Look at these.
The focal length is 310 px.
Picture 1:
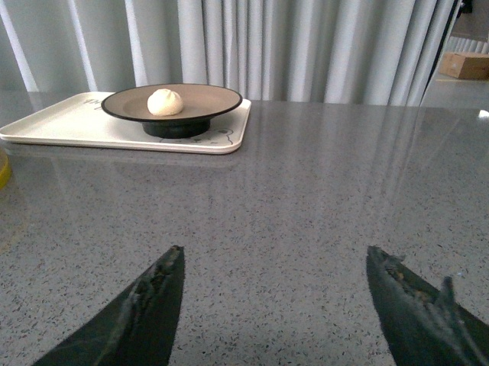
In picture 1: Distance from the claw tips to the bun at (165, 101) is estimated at 44.9cm.
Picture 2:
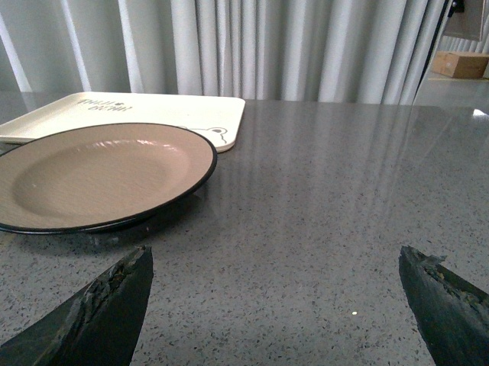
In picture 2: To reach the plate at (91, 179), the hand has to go left.
